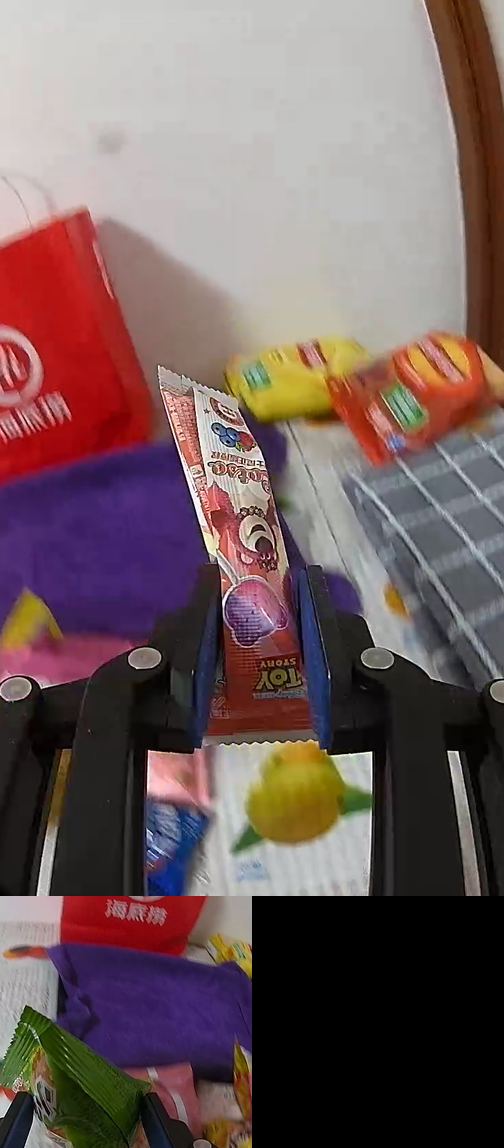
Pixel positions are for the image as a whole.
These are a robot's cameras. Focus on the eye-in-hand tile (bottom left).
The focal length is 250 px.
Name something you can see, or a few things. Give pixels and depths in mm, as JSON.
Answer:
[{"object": "green snack packet", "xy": [79, 1097], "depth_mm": 91}, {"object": "purple cloth", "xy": [164, 1012], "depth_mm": 343}]

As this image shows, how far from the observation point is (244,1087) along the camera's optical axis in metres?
0.23

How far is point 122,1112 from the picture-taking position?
97mm

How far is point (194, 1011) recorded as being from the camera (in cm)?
36.4

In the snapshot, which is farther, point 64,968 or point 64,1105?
point 64,968

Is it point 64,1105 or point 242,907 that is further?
point 242,907

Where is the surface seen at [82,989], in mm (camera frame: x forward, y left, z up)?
(333, 58, 45)

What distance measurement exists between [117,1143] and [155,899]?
1.149ft

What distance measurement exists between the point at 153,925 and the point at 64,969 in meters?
0.17

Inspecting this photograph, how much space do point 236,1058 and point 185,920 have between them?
252 millimetres

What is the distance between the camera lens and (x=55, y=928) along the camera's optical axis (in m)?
0.45

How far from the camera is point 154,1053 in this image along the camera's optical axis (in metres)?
0.29

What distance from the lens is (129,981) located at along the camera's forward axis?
0.37 metres

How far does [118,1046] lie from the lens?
281 millimetres

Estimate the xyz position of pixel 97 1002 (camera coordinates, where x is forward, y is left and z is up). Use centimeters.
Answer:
(32.2, 3.7, 2.6)

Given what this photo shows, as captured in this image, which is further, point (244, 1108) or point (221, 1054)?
point (221, 1054)

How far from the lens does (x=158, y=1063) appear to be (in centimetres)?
27.7

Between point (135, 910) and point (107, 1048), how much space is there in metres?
0.22
